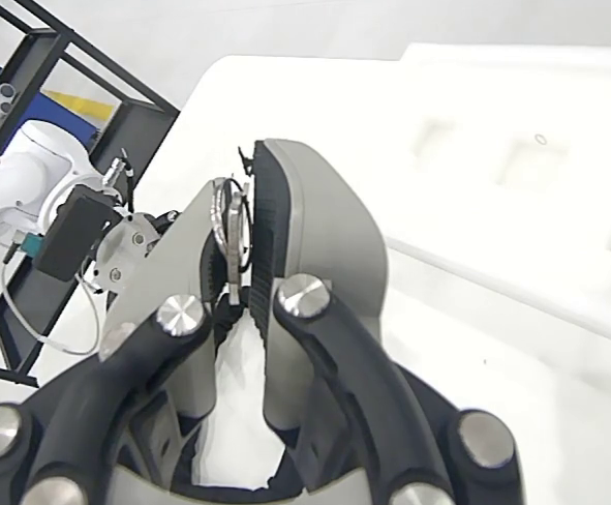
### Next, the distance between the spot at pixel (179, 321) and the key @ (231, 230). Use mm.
28mm.

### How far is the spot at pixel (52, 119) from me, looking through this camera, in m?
1.901m.

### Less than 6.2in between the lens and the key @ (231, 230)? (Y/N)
Y.

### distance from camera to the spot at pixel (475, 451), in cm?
7.6cm.

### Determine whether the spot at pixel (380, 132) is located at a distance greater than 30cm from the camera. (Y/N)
Y.

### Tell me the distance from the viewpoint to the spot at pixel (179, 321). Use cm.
8.4cm.

